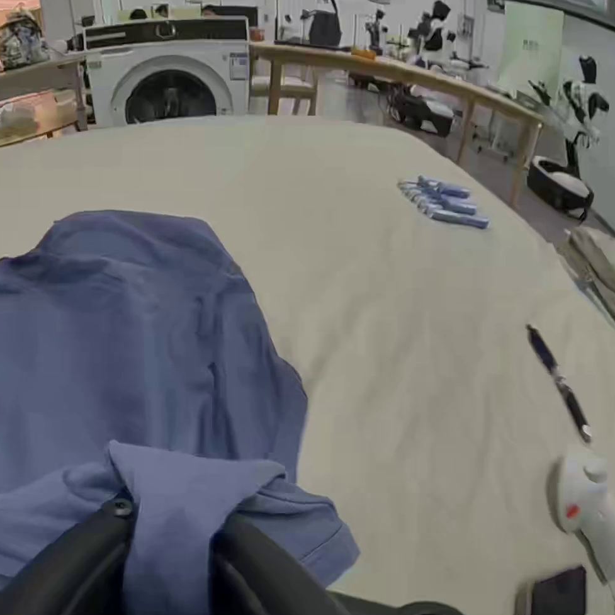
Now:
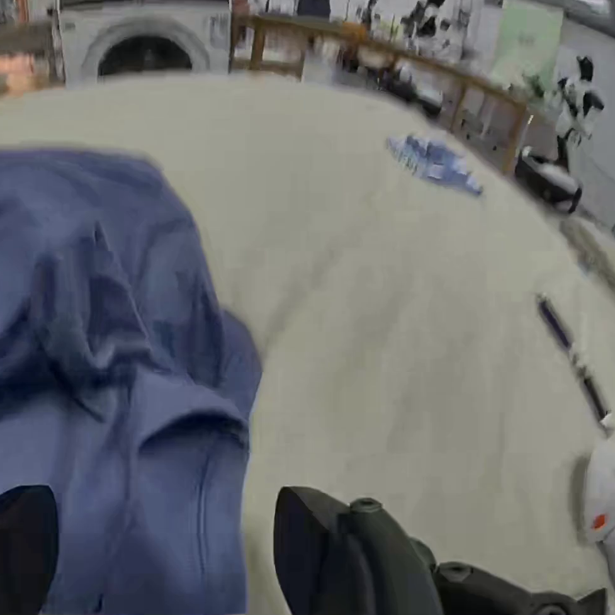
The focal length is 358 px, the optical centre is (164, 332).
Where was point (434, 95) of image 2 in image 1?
[444, 110]
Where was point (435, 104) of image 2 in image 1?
[446, 118]
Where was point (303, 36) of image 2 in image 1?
[316, 63]
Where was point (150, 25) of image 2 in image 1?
[173, 62]
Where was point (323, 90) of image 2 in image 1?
[340, 129]
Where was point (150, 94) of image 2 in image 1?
[186, 142]
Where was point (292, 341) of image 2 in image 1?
[330, 377]
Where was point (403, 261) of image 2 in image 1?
[415, 304]
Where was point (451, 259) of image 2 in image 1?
[456, 297]
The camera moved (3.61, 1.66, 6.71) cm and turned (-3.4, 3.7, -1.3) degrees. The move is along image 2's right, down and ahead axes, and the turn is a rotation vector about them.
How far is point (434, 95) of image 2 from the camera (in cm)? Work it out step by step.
Match in image 1: (444, 110)
Lens distortion: too large to triangulate
Depth by eye ≈ 251.9 cm
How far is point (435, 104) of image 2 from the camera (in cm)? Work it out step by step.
Match in image 1: (446, 118)
Lens distortion: too large to triangulate
Depth by eye ≈ 253.0 cm
